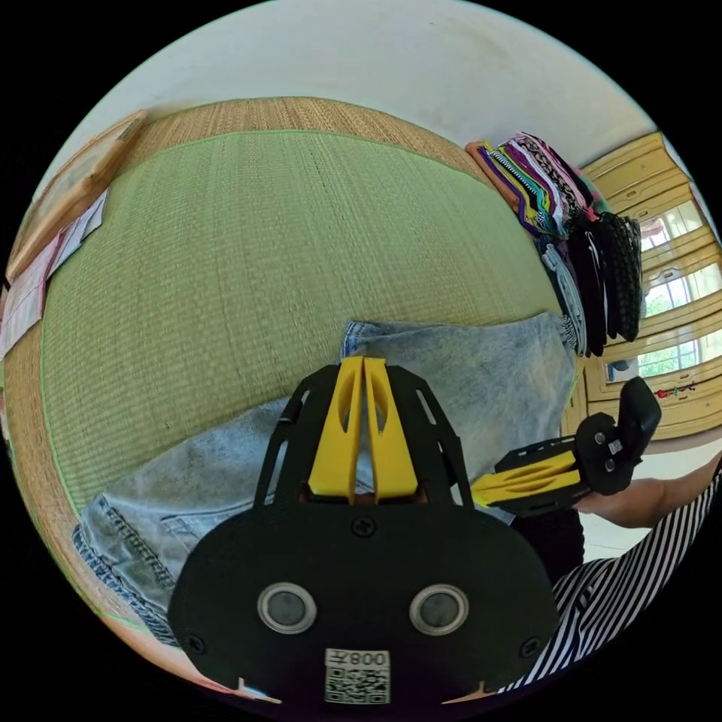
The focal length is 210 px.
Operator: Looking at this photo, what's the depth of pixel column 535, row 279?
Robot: Pixel column 535, row 279 sits about 0.559 m away.
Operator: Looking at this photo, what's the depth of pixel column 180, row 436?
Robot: Pixel column 180, row 436 sits about 0.168 m away.
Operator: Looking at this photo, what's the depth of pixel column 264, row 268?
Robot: Pixel column 264, row 268 sits about 0.232 m away.
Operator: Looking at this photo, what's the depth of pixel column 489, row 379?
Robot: Pixel column 489, row 379 sits about 0.334 m away.
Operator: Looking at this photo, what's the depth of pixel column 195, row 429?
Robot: Pixel column 195, row 429 sits about 0.177 m away.
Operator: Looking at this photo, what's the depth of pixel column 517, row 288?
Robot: Pixel column 517, row 288 sits about 0.476 m away.
